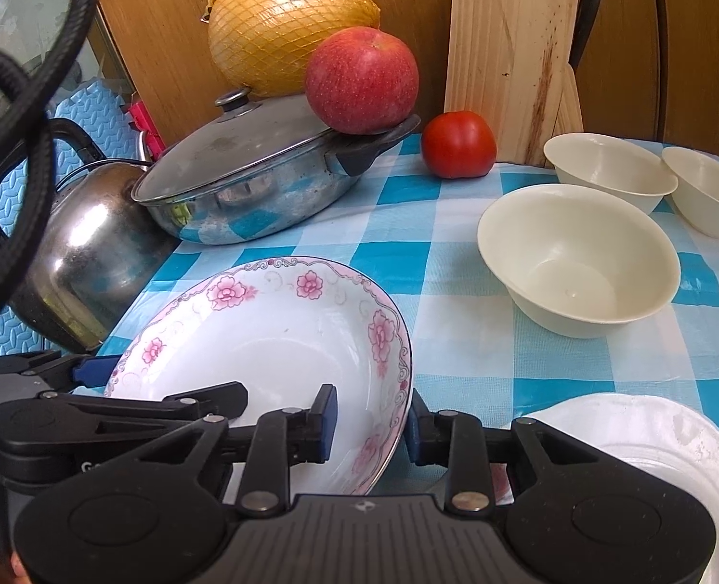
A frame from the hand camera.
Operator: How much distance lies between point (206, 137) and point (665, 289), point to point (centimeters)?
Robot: About 36.8cm
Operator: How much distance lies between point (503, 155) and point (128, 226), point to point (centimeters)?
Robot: About 40.7cm
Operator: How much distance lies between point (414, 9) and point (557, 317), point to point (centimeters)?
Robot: About 36.9cm
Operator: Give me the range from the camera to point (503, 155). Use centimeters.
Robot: About 32.9cm
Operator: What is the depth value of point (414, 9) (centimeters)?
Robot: About 30.8cm
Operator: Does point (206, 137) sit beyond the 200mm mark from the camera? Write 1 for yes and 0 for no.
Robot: 1
